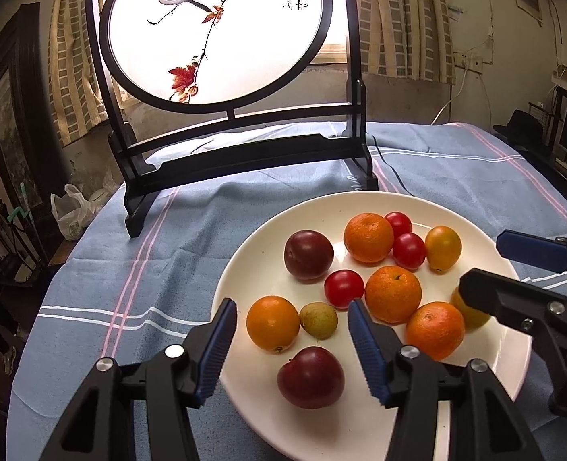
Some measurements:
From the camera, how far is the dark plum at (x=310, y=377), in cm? About 11.6 cm from the camera.
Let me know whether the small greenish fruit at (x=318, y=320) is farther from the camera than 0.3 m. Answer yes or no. No
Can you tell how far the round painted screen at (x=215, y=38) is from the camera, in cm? 22.9 cm or so.
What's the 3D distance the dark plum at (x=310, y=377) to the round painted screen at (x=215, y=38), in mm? About 350 mm, straight-line.
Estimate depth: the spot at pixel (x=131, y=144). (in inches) I'd estimate 12.2 in.
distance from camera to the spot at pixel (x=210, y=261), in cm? The camera is 25.2 cm from the spot at pixel (x=210, y=261).
